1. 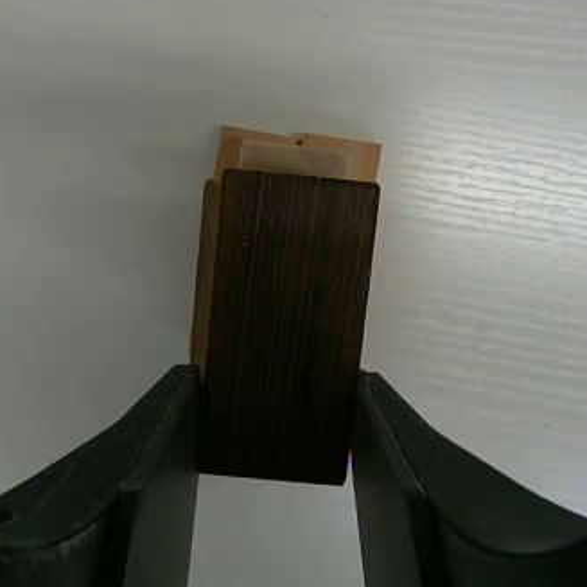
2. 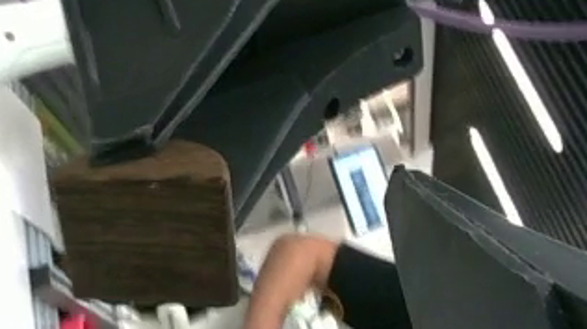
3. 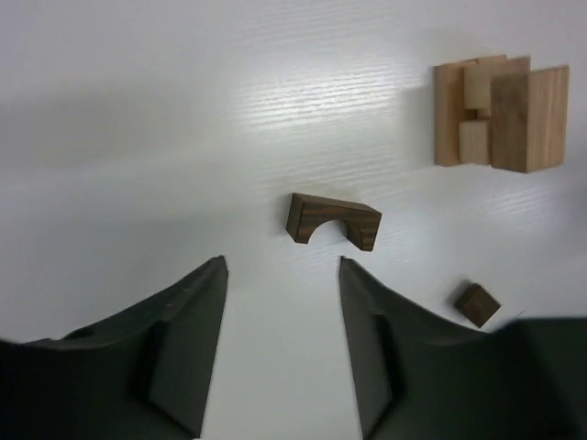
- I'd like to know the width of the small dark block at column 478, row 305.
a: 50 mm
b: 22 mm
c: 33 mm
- c: 33 mm
